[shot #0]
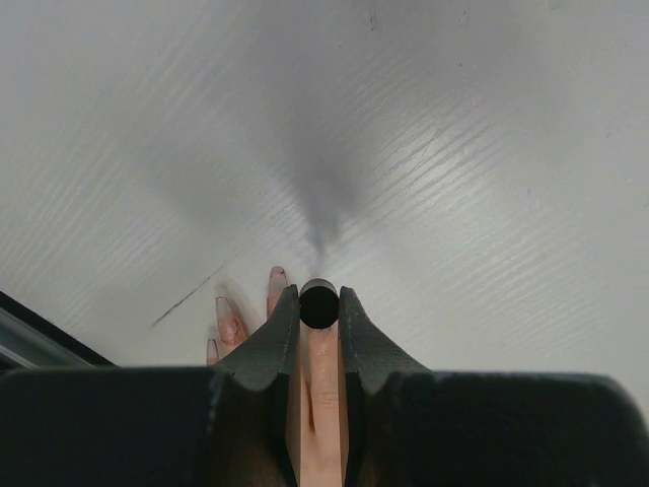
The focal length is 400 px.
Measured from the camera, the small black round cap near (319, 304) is 121 mm away.
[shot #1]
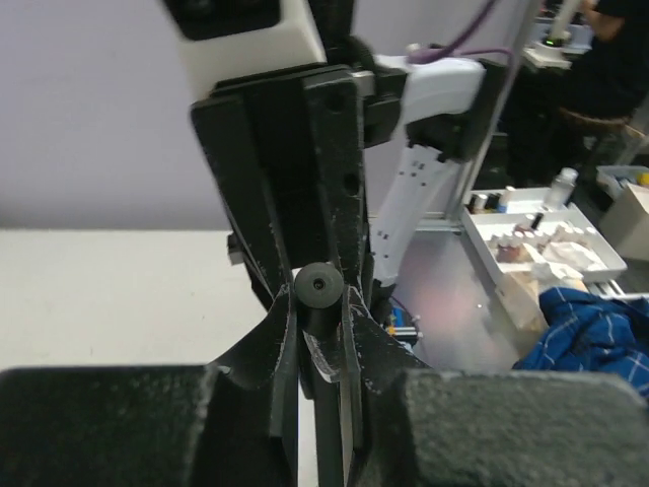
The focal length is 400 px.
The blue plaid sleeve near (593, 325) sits 586 mm from the camera.
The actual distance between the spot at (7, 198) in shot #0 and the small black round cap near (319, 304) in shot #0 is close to 150 mm.
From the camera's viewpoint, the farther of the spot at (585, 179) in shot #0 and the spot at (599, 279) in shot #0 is the spot at (599, 279) in shot #0.
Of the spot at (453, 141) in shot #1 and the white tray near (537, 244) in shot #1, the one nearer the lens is the spot at (453, 141) in shot #1.
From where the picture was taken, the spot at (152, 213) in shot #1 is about 863 mm away.
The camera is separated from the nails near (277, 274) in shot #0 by 180 mm.
